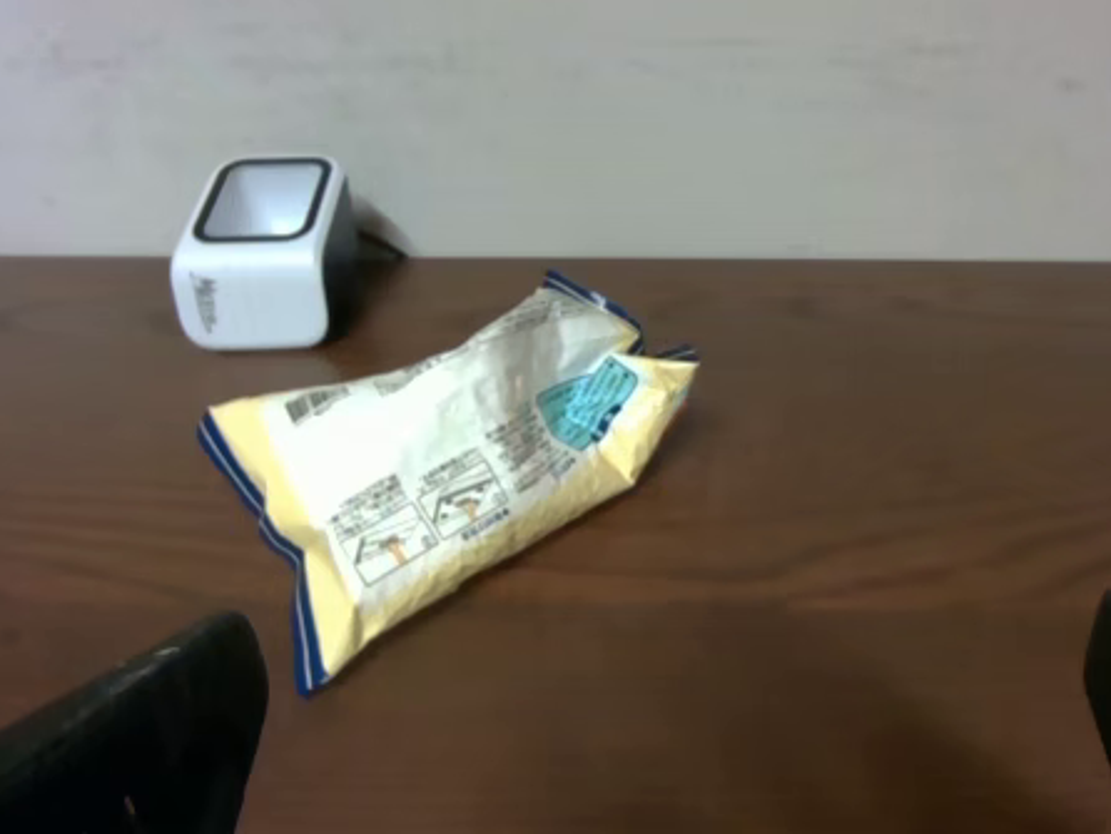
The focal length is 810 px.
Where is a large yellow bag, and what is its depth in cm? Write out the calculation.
Location: (409, 471)
Edge pixels: (273, 545), (692, 378)
Size in the image = sqrt((692 - 273)**2 + (545 - 378)**2) = 451 px
Actual size ~ 17.8 cm
Depth = focal length * actual size / size in the image = 810 * 17.8 / 451 = 32.0 cm
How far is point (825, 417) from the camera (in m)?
0.426
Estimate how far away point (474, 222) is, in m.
0.593
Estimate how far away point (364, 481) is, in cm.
31.2
